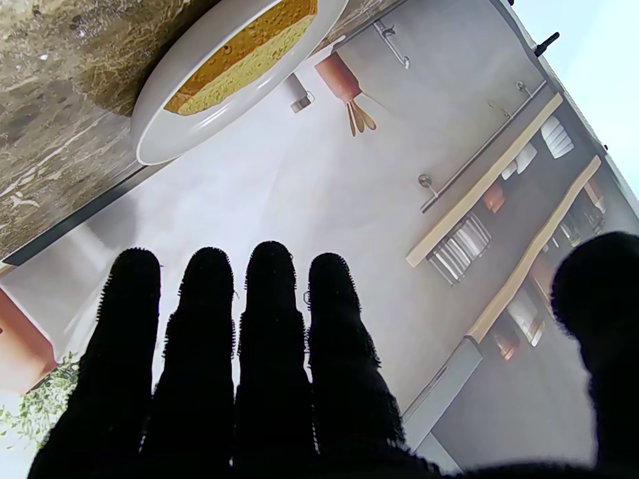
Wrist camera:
depth to point (623, 197) = 1096 millimetres
estimated depth of point (421, 441) = 726 millimetres
camera-to-point (417, 325) distance = 765 millimetres
point (444, 335) camera depth = 787 millimetres
nearer of point (417, 412) and point (68, 234) = point (68, 234)
point (419, 380) depth estimate = 747 millimetres
straight-line distance point (417, 325) to point (417, 412) = 162 millimetres
